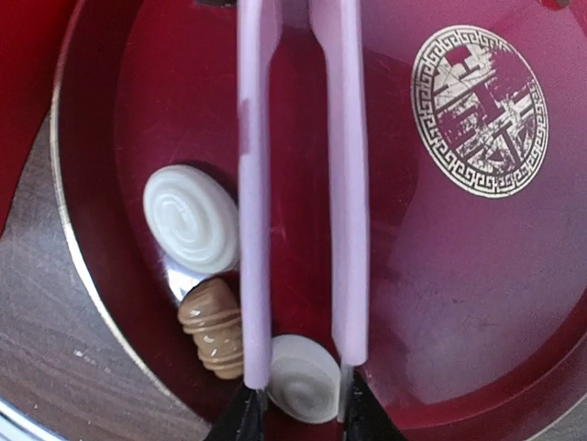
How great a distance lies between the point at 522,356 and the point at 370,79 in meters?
0.141

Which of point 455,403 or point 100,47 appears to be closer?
point 100,47

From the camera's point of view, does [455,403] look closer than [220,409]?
No

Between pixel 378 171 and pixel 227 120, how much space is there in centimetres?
5.2

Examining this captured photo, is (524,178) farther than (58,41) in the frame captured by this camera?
Yes

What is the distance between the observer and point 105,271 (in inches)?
3.19

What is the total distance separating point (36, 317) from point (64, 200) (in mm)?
79

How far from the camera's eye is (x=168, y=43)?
92 millimetres

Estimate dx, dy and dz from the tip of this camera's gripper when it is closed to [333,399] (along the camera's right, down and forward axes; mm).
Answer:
(11, 9, 4)

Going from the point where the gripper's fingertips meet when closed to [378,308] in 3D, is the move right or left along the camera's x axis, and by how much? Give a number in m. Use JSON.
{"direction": "right", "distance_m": 0.027}

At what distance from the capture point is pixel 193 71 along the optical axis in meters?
0.094

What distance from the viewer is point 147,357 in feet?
0.262

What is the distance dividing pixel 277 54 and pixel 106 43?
6.1cm

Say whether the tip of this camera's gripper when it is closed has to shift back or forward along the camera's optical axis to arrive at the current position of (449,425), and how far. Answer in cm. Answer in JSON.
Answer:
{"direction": "forward", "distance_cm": 1.9}

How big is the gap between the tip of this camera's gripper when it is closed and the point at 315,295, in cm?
3.1

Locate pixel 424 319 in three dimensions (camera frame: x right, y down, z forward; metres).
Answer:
(0.047, 0.038, 0.106)

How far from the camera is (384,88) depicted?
0.097m

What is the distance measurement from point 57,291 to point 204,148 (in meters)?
0.090

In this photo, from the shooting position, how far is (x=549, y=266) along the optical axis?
10.7cm

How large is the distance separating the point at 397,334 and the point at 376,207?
4.8 centimetres

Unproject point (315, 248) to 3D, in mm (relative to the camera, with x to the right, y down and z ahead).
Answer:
(6, 10, 101)

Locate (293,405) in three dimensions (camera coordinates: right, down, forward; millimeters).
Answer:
(-2, 65, 95)

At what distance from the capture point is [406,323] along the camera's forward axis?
0.347 ft

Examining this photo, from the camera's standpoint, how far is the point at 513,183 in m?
0.102

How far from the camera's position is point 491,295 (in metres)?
0.106
